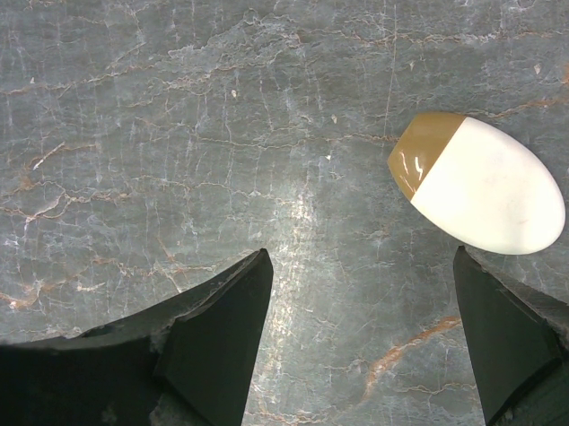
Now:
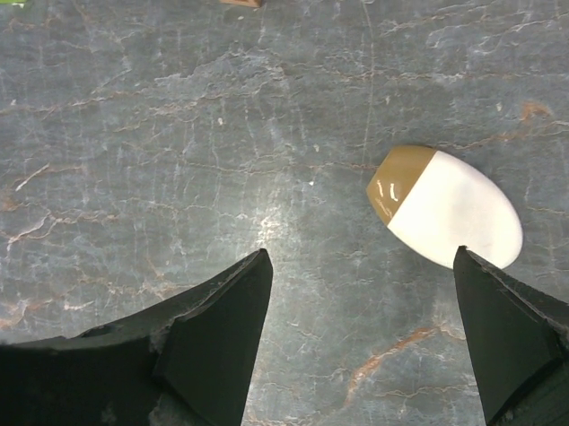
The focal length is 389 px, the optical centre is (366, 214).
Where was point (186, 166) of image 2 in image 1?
[198, 141]
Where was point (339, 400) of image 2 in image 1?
[357, 394]
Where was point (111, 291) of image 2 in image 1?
[123, 272]
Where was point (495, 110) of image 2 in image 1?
[533, 73]
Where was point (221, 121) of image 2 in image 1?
[234, 93]
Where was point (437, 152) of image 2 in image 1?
[465, 121]
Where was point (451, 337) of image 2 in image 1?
hidden
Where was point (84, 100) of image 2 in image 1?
[99, 76]
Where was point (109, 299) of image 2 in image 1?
[121, 280]
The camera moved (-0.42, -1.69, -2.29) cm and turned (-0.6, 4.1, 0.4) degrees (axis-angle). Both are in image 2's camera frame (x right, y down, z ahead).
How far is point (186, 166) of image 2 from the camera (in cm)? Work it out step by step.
Same point in image 1: (198, 141)
Lens distortion: small
With the camera's turn undone = (198, 141) rotated by (0.6, -4.1, -0.4) degrees = (163, 135)
Parallax in y = 135 - 166 = -31 px
Pixels from centre = 135 - 214 = -79 px
Depth = (focal length * move down - pixels from centre * move ahead) / parallax = (389 * (-1.69) - (-79) * (-2.29)) / (-31) = (-657.41 - 180.91) / (-31) = -838.32 / (-31) = 27.0 cm
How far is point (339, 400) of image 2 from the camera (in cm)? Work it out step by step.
Same point in image 1: (357, 394)
Lens distortion: small
With the camera's turn undone = (357, 394) rotated by (0.6, -4.1, -0.4) degrees = (330, 390)
Parallax in y = 390 - 400 = -10 px
Pixels from centre = 390 - 214 = 176 px
Depth = (focal length * move down - pixels from centre * move ahead) / parallax = (389 * (-1.69) - 176 * (-2.29)) / (-10) = (-657.41 - (-403.04)) / (-10) = -254.37 / (-10) = 25.4 cm
